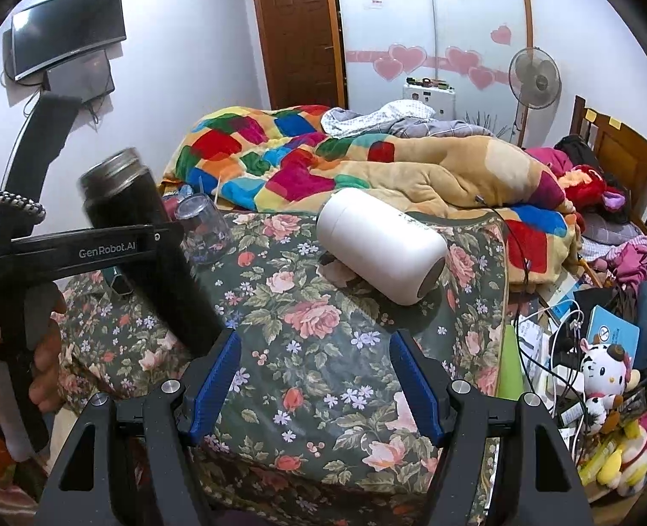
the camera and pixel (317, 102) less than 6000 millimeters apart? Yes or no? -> Yes
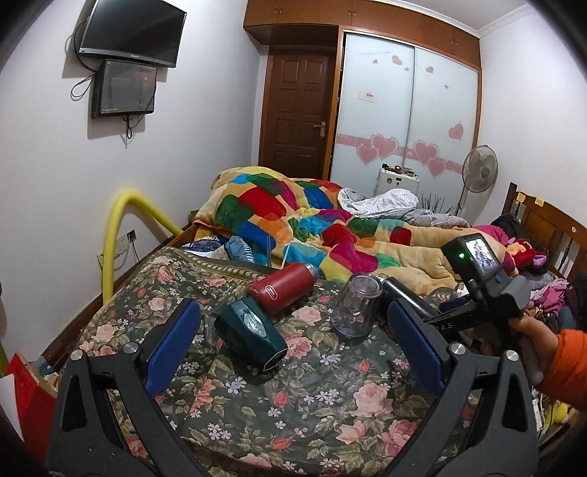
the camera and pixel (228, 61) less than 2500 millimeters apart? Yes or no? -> Yes
